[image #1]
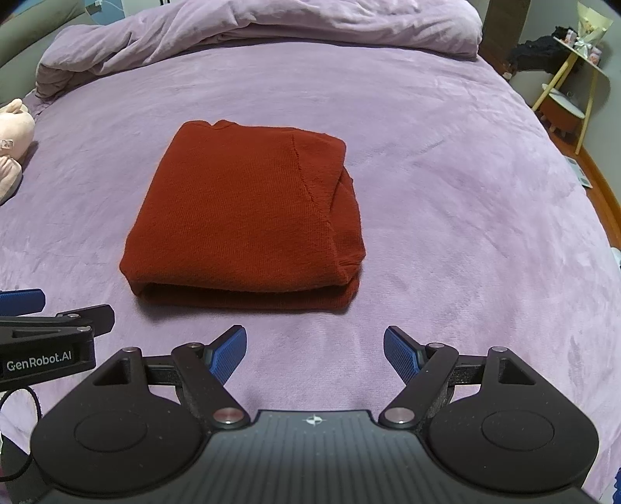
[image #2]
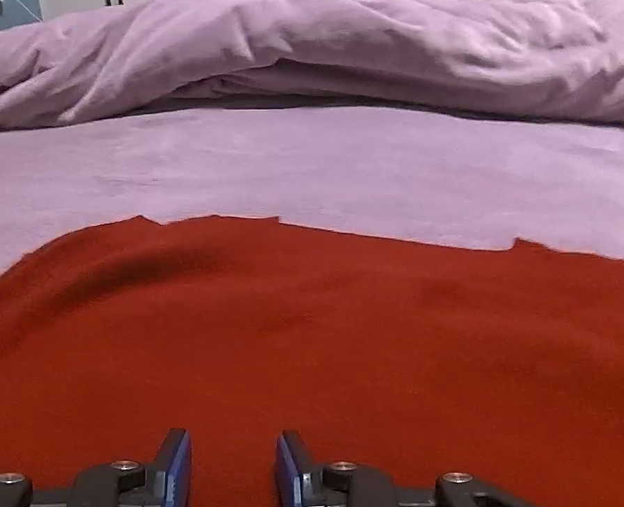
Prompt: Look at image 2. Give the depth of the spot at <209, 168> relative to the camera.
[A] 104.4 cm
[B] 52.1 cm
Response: B

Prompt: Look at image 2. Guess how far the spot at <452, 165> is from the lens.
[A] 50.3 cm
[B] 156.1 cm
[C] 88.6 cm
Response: A

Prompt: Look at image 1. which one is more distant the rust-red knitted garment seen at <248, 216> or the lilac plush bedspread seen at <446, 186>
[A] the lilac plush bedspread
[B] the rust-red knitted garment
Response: A

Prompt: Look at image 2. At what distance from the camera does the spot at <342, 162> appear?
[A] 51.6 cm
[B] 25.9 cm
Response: A

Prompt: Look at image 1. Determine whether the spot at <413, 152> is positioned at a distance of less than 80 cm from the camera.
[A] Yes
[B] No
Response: A

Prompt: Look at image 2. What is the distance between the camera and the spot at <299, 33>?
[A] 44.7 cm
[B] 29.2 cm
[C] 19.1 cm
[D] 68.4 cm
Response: D

